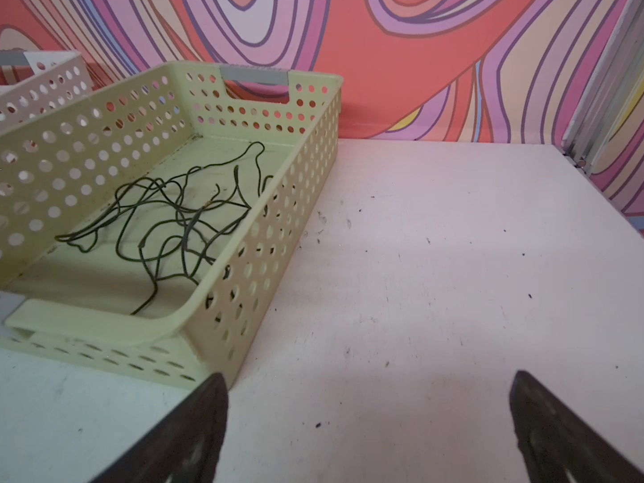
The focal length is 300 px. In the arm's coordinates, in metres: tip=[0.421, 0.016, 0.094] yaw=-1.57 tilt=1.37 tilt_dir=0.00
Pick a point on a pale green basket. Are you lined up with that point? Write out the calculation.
Pale green basket: at (38, 178)
Where the gripper would land, going straight down: (356, 471)
Gap right in the picture: about -0.247 m
Gap up in the picture: about 0.157 m
Picture right, in the arm's axes = (cos(yaw), sin(yaw)) = (cos(-1.57), sin(-1.57)) = (0.001, -1.000)
Picture up, in the arm's axes = (-sin(yaw), cos(yaw)) = (1.000, 0.001)
Move = gap right * picture right + gap up * picture up = -0.247 * (0.001, -1.000) + 0.157 * (1.000, 0.001) = (0.157, 0.247) m
New position = tip + move = (0.421, 0.016) + (0.157, 0.247) = (0.578, 0.263) m
Length of the move = sqrt(0.157^2 + 0.247^2) = 0.293 m
Lined up (within 0.02 m)? 0.293 >= 0.02, so no
